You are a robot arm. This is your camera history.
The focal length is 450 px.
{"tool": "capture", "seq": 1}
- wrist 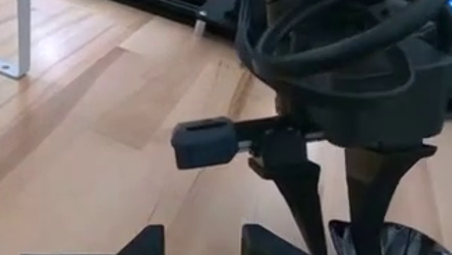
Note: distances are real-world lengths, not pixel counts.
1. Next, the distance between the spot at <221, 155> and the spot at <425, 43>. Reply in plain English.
The spot at <221, 155> and the spot at <425, 43> sit about 10 centimeters from each other.
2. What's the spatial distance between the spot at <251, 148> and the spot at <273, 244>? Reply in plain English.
Measured in 3D, the distance from the spot at <251, 148> to the spot at <273, 244> is 16 centimeters.
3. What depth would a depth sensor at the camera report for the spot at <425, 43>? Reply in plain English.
The depth of the spot at <425, 43> is 19 centimeters.
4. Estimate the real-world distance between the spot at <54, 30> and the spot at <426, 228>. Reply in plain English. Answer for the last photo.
Taking depth into account, the spot at <54, 30> and the spot at <426, 228> are 39 centimeters apart.
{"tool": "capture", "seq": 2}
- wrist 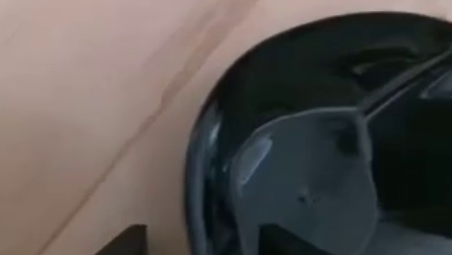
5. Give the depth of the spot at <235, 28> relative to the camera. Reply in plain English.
The z-distance from the camera to the spot at <235, 28> is 12 centimeters.
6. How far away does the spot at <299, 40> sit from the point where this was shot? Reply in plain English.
Measured from the camera, the spot at <299, 40> is 11 centimeters away.
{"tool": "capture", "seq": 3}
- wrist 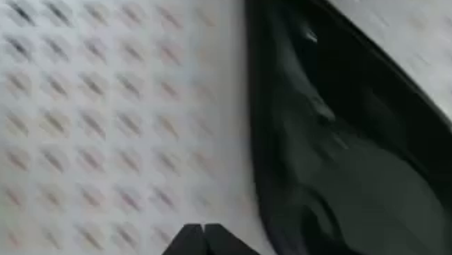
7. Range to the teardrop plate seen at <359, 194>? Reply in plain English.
The picture puts the teardrop plate seen at <359, 194> at a depth of 14 centimeters.
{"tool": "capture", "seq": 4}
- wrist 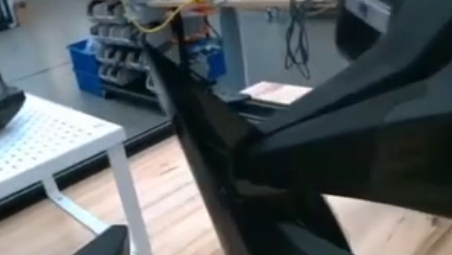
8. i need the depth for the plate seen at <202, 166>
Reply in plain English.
The camera is separated from the plate seen at <202, 166> by 11 centimeters.
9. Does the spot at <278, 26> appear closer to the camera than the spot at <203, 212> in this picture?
no
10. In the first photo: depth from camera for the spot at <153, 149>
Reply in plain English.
The depth of the spot at <153, 149> is 34 centimeters.
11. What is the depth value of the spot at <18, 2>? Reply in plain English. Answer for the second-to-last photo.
The camera is separated from the spot at <18, 2> by 13 centimeters.
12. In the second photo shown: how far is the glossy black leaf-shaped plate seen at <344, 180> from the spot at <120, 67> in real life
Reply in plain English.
The estimated distance from the glossy black leaf-shaped plate seen at <344, 180> to the spot at <120, 67> is 6 centimeters.
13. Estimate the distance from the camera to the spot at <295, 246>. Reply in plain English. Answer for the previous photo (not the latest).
Looking through the camera, the spot at <295, 246> is about 13 centimeters away.
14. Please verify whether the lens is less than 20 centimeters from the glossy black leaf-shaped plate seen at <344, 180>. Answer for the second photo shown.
yes
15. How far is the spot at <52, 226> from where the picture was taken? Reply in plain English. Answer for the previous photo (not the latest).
The spot at <52, 226> has a depth from the camera of 12 centimeters.
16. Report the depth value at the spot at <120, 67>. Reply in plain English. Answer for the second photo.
The distance between the lens and the spot at <120, 67> is 11 centimeters.
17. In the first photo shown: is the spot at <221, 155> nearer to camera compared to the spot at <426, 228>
yes
